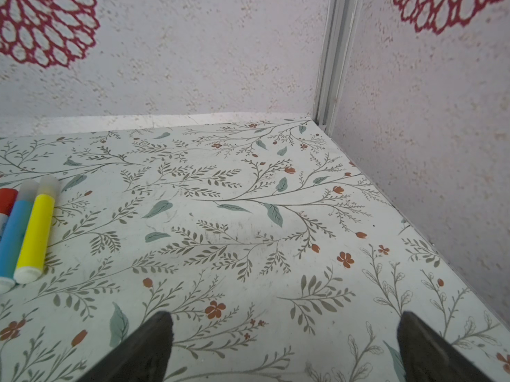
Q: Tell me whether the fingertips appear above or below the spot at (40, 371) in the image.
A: Above.
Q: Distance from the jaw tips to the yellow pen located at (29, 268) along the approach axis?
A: 3.2 in.
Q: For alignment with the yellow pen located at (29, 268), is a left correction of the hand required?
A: Yes.
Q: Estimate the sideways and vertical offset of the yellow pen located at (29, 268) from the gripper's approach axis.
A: 8.0 in left, then 1.8 in down.
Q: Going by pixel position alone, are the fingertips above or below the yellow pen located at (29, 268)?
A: Below.
